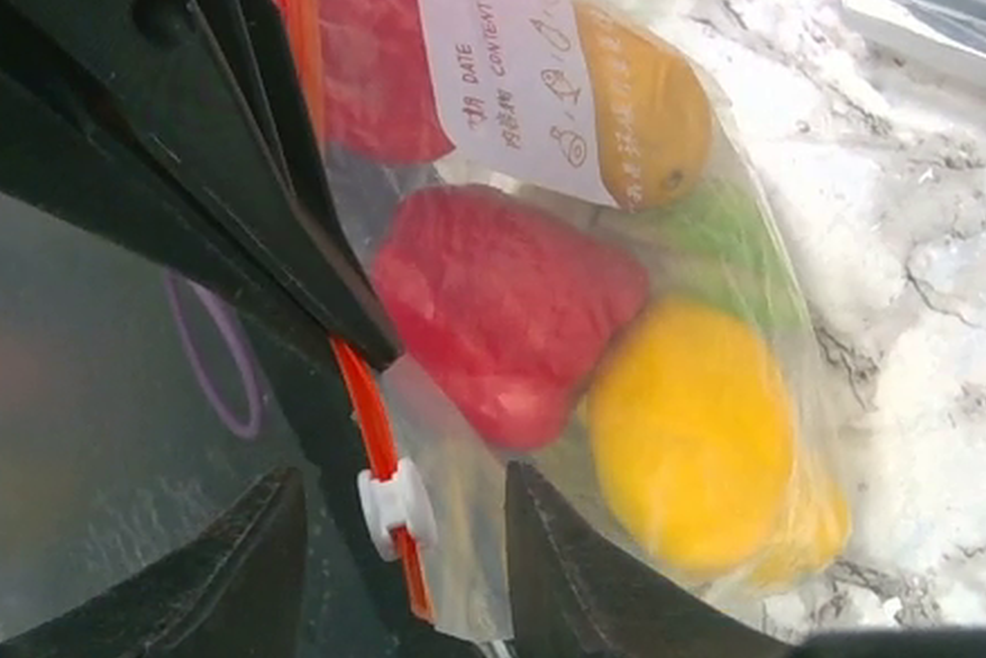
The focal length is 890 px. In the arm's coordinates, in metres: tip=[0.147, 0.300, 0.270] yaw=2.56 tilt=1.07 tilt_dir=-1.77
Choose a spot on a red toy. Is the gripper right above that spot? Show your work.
Red toy: at (506, 299)
Going straight down, the gripper lands at: (414, 477)
Gap right in the picture ≈ -0.038 m (measured in the arm's xy plane; from this camera angle, the point appears right of the landing spot)
Gap up in the picture ≈ 0.047 m
Picture right, in the arm's axes = (cos(yaw), sin(yaw)) = (cos(2.56), sin(2.56)) = (-0.836, 0.549)
Picture up, in the arm's axes = (-sin(yaw), cos(yaw)) = (-0.549, -0.836)
Move = gap right · picture right + gap up · picture up = -0.038 · (-0.836, 0.549) + 0.047 · (-0.549, -0.836) = (0.006, -0.060) m
Target = tip + move = (0.147, 0.300) + (0.006, -0.060) = (0.153, 0.240) m
Length of the move = √(0.006² + (-0.060)²) = 0.060 m
Lined up (within 0.02 m)? 0.060 ≥ 0.02, so no
